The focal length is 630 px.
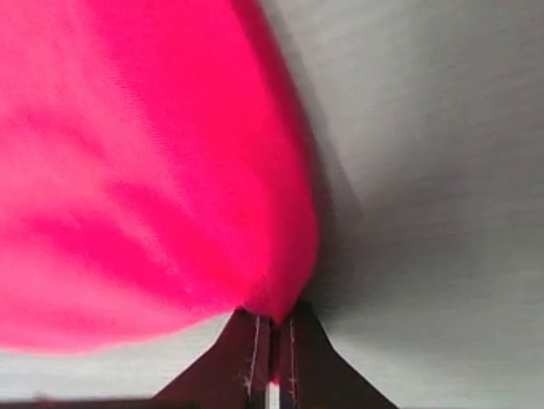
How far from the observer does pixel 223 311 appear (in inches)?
6.02

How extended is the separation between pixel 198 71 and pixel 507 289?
7.3 centimetres

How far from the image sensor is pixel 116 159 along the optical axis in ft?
0.476

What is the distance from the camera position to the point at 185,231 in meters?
0.144

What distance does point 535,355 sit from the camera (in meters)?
0.121

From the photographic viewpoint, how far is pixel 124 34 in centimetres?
12.6

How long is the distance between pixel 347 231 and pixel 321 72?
34 millimetres

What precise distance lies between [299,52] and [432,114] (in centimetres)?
2.8

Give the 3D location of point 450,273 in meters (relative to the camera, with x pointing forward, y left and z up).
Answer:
(0.124, -0.035, -0.014)

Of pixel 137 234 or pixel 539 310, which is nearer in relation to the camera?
pixel 539 310

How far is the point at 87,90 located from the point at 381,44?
6.5cm

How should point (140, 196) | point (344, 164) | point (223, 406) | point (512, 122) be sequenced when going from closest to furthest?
1. point (223, 406)
2. point (512, 122)
3. point (344, 164)
4. point (140, 196)

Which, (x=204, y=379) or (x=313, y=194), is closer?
(x=204, y=379)

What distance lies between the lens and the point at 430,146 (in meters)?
0.114

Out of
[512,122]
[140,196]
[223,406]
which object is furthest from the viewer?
[140,196]

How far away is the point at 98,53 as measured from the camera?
0.429 ft

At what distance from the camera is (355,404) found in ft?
0.265

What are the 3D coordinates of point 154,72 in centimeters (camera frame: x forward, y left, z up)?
(12.7, 2.3, 2.6)

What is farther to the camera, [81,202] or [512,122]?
[81,202]

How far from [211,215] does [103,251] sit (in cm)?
4.1

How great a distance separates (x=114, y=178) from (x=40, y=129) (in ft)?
0.076

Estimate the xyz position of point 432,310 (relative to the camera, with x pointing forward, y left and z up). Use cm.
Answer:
(13.0, -3.4, -2.2)

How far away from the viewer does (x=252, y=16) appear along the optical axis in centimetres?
11.9
